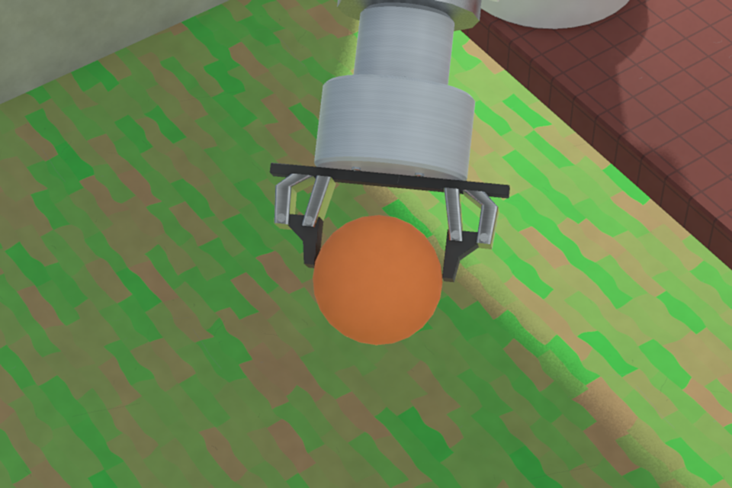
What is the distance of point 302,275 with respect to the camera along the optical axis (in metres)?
2.281

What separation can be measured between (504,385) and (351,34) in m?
0.673

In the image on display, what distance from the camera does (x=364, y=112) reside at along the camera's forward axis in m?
0.916

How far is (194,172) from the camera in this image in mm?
2405

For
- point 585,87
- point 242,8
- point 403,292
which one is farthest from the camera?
point 242,8

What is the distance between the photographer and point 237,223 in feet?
7.683

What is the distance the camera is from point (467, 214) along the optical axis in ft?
7.716

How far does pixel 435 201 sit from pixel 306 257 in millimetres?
1435

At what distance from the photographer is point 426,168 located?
91.7cm

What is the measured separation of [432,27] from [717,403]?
51.35 inches

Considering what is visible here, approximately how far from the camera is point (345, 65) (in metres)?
2.548

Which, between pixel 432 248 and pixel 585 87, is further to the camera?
pixel 585 87

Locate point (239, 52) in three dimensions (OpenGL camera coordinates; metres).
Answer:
(-0.184, 0.279, -2.567)

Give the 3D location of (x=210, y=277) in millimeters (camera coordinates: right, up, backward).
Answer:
(-201, -43, -2280)

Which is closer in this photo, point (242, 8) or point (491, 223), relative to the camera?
point (491, 223)

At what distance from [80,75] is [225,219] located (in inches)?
14.16

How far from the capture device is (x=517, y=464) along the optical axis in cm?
208.4

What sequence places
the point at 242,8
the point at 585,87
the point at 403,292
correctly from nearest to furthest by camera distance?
the point at 403,292 < the point at 585,87 < the point at 242,8

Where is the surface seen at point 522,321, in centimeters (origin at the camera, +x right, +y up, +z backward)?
(19.8, -9.8, -223.0)

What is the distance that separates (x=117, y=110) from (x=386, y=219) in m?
1.610

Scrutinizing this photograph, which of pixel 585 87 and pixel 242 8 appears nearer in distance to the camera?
pixel 585 87

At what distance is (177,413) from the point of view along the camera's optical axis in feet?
7.004

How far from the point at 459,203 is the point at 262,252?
138.8 centimetres
